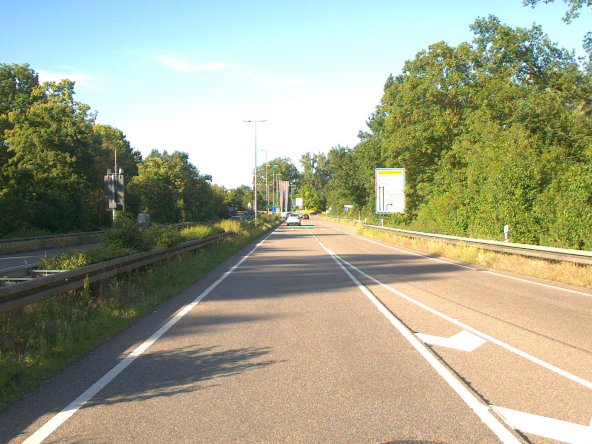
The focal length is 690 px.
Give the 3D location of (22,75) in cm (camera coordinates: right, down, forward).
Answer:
(-2936, -1506, 7415)

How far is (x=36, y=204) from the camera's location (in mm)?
47482

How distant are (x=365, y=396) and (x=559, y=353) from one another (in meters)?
3.22

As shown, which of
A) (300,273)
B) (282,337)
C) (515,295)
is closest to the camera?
(282,337)

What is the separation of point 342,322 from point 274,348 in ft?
7.86

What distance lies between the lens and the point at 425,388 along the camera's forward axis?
6.43 meters

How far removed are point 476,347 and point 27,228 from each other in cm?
4476

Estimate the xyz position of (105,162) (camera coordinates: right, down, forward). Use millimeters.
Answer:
(-17301, -5137, 62728)

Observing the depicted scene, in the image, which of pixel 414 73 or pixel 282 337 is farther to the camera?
pixel 414 73

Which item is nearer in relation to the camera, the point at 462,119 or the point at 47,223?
the point at 47,223

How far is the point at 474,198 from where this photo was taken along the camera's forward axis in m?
35.2

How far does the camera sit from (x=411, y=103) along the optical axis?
159 feet

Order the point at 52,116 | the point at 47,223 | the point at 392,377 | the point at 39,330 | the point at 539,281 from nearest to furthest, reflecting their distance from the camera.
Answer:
the point at 392,377 < the point at 39,330 < the point at 539,281 < the point at 47,223 < the point at 52,116

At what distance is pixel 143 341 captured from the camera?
28.5 feet

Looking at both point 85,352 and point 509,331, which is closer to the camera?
point 85,352

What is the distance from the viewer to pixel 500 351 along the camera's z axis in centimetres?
815

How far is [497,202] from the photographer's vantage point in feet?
98.3

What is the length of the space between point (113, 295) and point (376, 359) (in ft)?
18.9

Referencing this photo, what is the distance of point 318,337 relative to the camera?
9023 mm

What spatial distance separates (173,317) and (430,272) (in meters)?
10.8

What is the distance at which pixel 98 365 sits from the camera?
24.0ft

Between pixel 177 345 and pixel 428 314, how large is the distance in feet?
15.3

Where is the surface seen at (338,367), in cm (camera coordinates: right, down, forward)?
(45, 147, 730)
